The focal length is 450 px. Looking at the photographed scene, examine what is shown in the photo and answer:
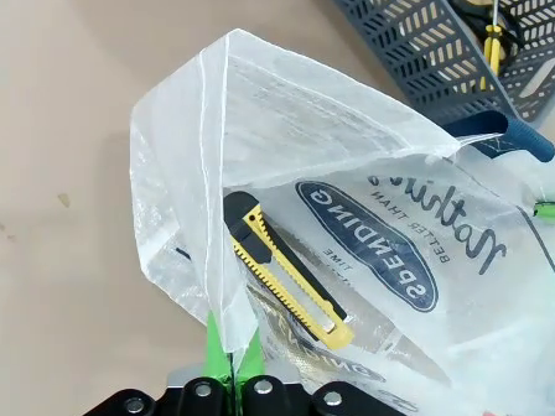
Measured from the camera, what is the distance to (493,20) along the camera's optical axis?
417 millimetres

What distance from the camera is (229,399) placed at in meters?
0.11

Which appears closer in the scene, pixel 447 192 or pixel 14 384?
pixel 447 192

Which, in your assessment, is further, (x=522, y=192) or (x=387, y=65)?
(x=387, y=65)

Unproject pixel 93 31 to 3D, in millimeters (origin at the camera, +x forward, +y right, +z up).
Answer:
(335, -152, 149)

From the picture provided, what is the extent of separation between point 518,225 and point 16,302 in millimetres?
373

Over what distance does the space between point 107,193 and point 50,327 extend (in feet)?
0.40

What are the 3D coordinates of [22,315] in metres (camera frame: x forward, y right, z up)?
(0.323, -0.209, -0.089)

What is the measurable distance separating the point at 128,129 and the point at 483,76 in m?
0.28

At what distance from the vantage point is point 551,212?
222 mm

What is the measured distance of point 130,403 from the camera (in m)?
0.09

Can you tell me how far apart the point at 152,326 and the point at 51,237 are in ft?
0.37

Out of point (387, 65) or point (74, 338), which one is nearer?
point (74, 338)

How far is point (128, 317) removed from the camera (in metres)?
0.35

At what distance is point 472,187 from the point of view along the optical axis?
245 mm

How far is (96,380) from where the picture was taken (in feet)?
1.12

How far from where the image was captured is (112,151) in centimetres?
34.4

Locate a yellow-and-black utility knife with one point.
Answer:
(285, 286)
